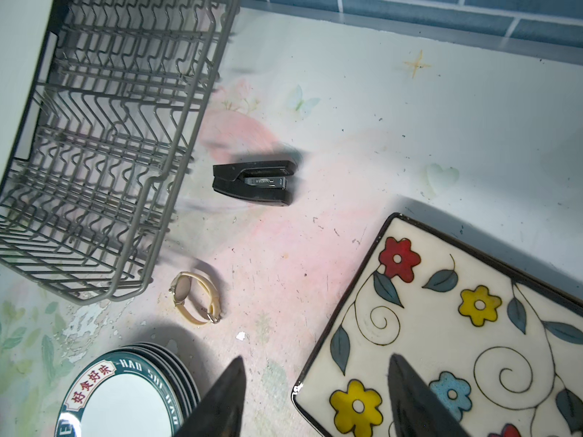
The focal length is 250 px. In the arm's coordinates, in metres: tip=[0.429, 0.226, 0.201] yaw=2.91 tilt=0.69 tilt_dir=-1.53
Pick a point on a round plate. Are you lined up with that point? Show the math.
Round plate: pixel (120, 401)
Where the gripper would land if lowered vertically: (346, 312)
Gap right in the image ≈ -0.272 m
Gap up in the image ≈ -0.105 m
Image right, in the arm's axes = (cos(yaw), sin(yaw)) = (cos(2.91), sin(2.91)) = (-0.973, 0.230)
Image up, in the arm's axes = (-sin(yaw), cos(yaw)) = (-0.230, -0.973)
Move = gap right × image right + gap up × image up = -0.272 × (-0.973, 0.230) + (-0.105) × (-0.230, -0.973) = (0.289, 0.040) m
New position = tip + move = (0.429, 0.226) + (0.289, 0.040) = (0.718, 0.266) m
Distance to move = √(0.289² + 0.040²) = 0.292 m
Lined up (within 0.02 m)? 0.292 ≥ 0.02, so no
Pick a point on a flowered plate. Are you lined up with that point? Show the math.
Flowered plate: pixel (450, 333)
Where the gripper would land if lowered vertically: (346, 312)
Gap right in the image ≈ 0.095 m
Gap up in the image ≈ -0.015 m
Image right, in the arm's axes = (cos(yaw), sin(yaw)) = (cos(2.91), sin(2.91)) = (-0.973, 0.230)
Image up, in the arm's axes = (-sin(yaw), cos(yaw)) = (-0.230, -0.973)
Move = gap right × image right + gap up × image up = 0.095 × (-0.973, 0.230) + (-0.015) × (-0.230, -0.973) = (-0.089, 0.036) m
New position = tip + move = (0.429, 0.226) + (-0.089, 0.036) = (0.340, 0.262) m
Distance to move = √((-0.089)² + 0.036²) = 0.096 m
Lined up (within 0.02 m)? 0.096 ≥ 0.02, so no
